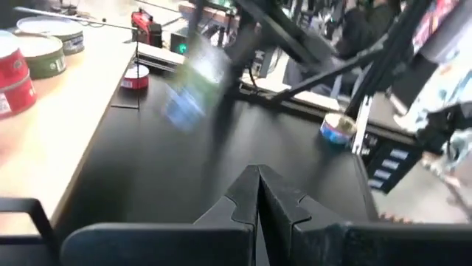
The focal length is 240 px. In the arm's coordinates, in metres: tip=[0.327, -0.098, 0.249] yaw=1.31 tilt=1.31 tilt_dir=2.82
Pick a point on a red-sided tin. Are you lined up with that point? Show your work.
Red-sided tin: pixel (13, 66)
Going straight down, the gripper lands: below the image
Gap right in the image: about -0.236 m
Gap up in the image: about 0.162 m
Image right, in the arm's axes = (cos(yaw), sin(yaw)) = (cos(1.31), sin(1.31)) = (0.258, 0.966)
Image up, in the arm's axes = (-sin(yaw), cos(yaw)) = (-0.966, 0.258)
Move = gap right * image right + gap up * image up = -0.236 * (0.258, 0.966) + 0.162 * (-0.966, 0.258) = (-0.217, -0.186) m
New position = tip + move = (0.327, -0.098) + (-0.217, -0.186) = (0.110, -0.284) m
Length of the move = sqrt((-0.217)^2 + (-0.186)^2) = 0.286 m
Lined up (within 0.02 m)? 0.286 >= 0.02, so no
